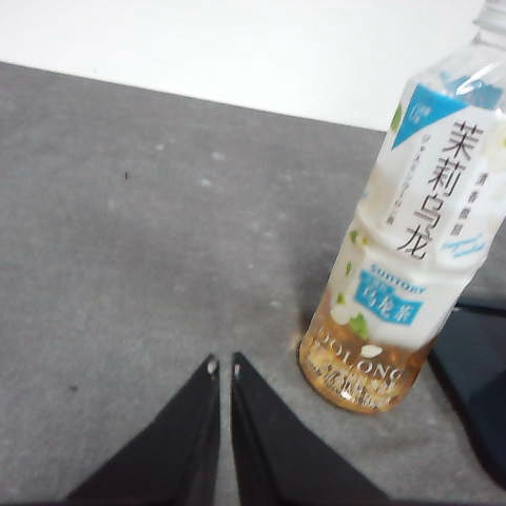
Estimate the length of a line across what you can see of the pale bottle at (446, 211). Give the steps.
Real size ≈ 5.9 cm
Opposite edges: (372, 169), (494, 238)
Size in pixels = √((494 - 372)² + (238 - 169)²) = 140 px
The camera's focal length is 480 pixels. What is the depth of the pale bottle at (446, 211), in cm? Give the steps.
Depth = focal length · real size / size in pixels = 480 · 5.9 / 140 = 20.2 cm
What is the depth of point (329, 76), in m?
0.689
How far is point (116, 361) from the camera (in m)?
0.268
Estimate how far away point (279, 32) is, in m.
0.651
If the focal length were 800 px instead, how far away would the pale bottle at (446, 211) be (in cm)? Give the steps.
Depth = focal length · real size / size in pixels = 800 · 5.9 / 140 = 33.7 cm
